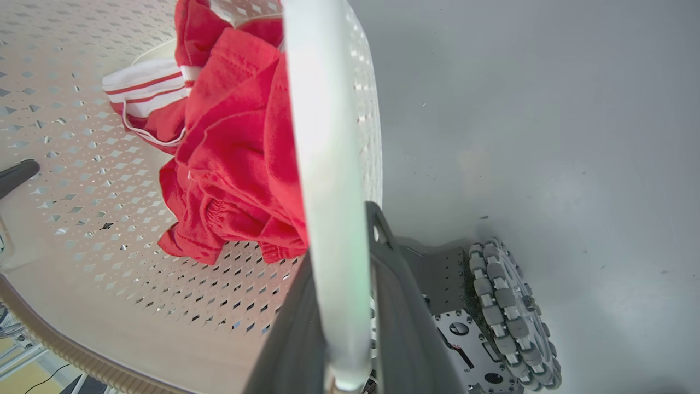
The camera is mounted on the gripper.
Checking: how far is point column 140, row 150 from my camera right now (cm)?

approximately 26.4 centimeters

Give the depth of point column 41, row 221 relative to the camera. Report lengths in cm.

approximately 20.9 centimeters

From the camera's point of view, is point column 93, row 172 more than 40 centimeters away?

no

